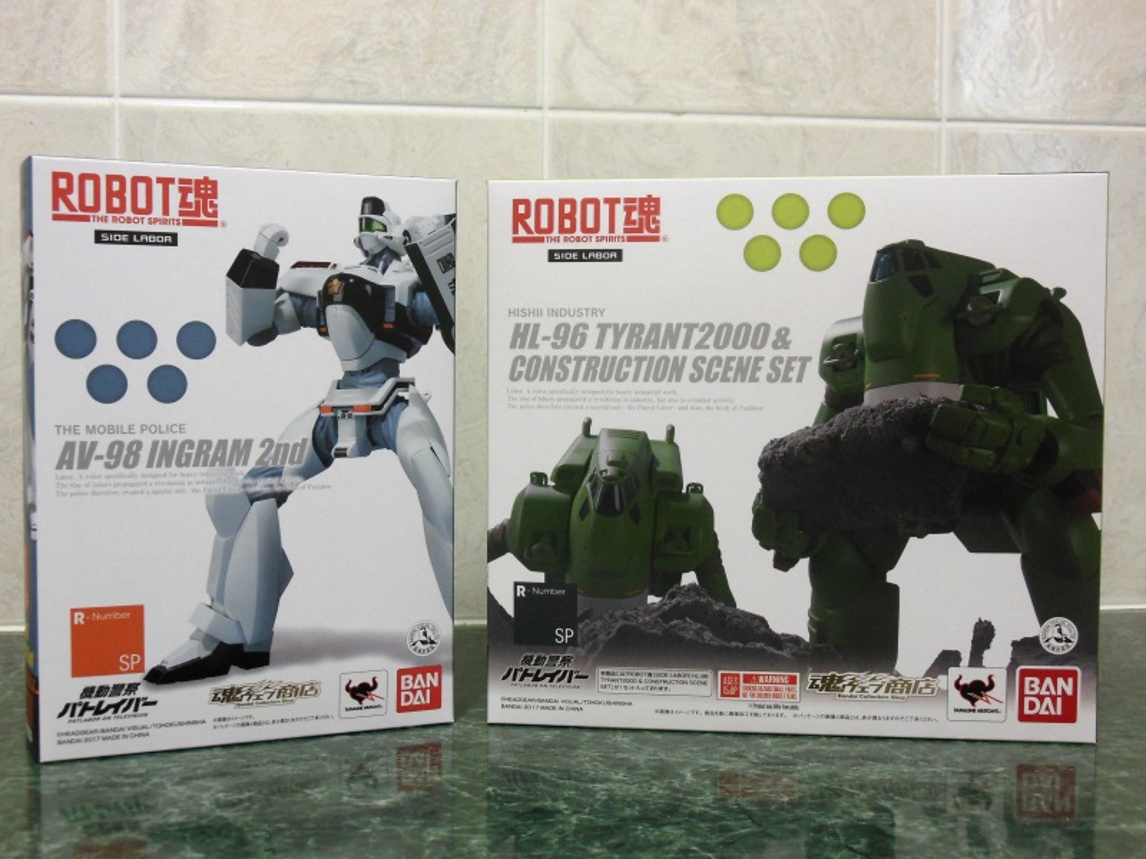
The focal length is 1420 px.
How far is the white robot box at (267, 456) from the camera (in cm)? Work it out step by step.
Opposite edges: (229, 166), (229, 745)
Physical size ≈ 20.3 cm
Apparent size = 745 - 166 = 579 px
Depth = focal length * physical size / apparent size = 1420 * 20.3 / 579 = 49.8 cm
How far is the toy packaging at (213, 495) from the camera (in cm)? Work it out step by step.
Opposite edges: (240, 170), (240, 743)
Physical size ≈ 20.1 cm
Apparent size = 743 - 170 = 573 px
Depth = focal length * physical size / apparent size = 1420 * 20.1 / 573 = 49.8 cm
